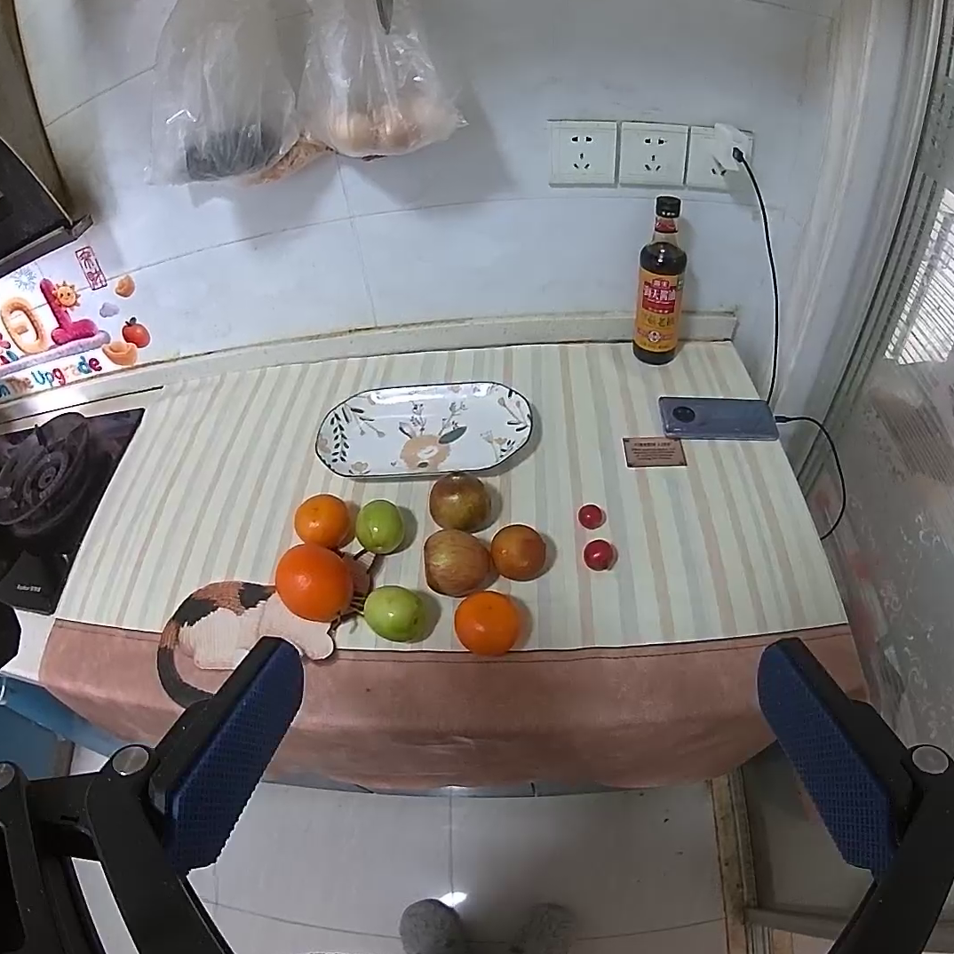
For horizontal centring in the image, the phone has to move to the left.
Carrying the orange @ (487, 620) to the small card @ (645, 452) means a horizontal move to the right in the frame.
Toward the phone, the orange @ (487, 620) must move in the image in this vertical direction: up.
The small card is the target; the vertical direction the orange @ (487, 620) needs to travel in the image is up.
